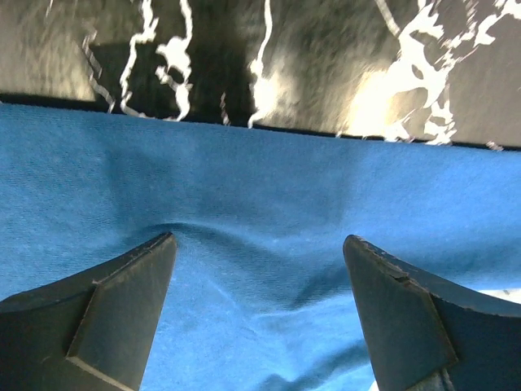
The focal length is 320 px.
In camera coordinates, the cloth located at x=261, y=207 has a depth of 5.9 inches.
